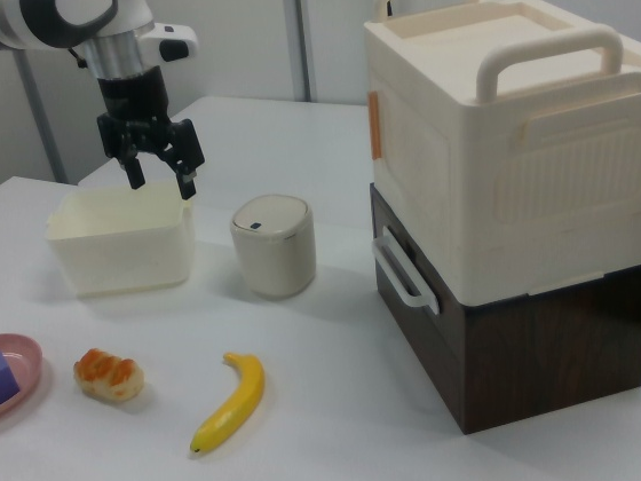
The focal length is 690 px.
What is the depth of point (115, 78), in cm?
80.2
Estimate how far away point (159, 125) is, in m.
0.833
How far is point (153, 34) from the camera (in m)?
0.779
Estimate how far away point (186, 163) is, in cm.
83.8
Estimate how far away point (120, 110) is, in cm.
81.6
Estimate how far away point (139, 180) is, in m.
0.933
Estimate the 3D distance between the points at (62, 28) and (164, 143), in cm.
20.3
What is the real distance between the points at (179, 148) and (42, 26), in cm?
21.2
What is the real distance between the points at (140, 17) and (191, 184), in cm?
20.7
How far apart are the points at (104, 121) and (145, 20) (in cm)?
15.8
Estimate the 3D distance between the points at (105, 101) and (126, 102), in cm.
3.5
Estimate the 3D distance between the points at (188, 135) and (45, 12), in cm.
21.9
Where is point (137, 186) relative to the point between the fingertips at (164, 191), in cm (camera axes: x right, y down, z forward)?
-3.9, -0.9, 1.9
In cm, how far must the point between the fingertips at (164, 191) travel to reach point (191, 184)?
5.9
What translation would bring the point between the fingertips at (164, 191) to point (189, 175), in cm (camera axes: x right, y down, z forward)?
4.0, -1.6, -4.8
